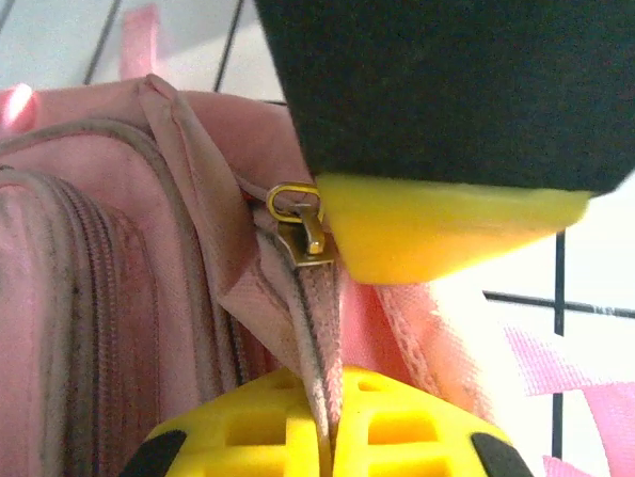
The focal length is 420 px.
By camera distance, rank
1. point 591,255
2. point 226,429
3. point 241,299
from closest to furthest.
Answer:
point 226,429, point 241,299, point 591,255

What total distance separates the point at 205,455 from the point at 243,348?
47 mm

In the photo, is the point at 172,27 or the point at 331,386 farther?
the point at 172,27

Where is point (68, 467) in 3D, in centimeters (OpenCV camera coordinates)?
(-5.6, 5.2, 9.4)

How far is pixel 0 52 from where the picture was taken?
1.033 ft

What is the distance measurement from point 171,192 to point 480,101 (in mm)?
94

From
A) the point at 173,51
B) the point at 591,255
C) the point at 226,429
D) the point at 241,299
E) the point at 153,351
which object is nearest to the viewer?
the point at 226,429

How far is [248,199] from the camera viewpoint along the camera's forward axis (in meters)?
0.108

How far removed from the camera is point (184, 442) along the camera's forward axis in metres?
0.062

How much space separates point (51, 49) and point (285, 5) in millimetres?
355

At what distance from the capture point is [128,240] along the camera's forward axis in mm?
117

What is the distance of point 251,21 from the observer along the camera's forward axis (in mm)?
277

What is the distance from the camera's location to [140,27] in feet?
0.969

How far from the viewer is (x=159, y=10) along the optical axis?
0.974 ft

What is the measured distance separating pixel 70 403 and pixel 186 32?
0.262 meters

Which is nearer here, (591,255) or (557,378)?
(557,378)

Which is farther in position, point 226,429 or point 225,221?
point 225,221

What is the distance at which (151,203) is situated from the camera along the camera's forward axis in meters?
0.119

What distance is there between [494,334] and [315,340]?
46mm

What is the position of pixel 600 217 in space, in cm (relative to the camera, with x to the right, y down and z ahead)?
(13.5, -1.0, 20.1)

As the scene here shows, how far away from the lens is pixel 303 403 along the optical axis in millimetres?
73

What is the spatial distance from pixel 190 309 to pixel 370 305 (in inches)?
1.81

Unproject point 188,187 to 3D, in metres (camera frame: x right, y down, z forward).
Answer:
(-0.032, -0.013, 0.104)
